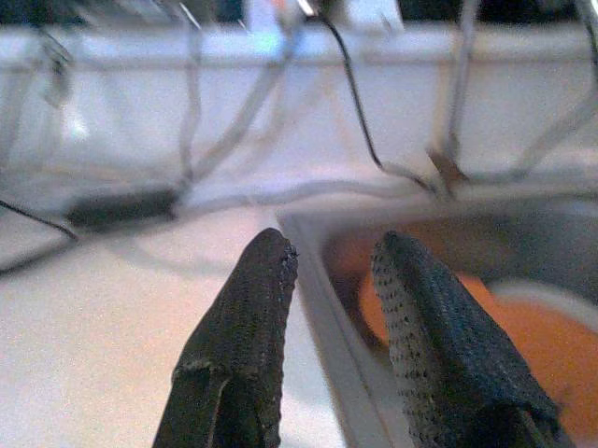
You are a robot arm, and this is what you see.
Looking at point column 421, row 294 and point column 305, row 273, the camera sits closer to point column 421, row 294.
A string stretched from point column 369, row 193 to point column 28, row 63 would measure 18.9 inches.
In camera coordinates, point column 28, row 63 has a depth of 17.8 inches.
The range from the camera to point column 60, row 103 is 18.9 inches.
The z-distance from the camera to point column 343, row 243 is 19.2 inches.
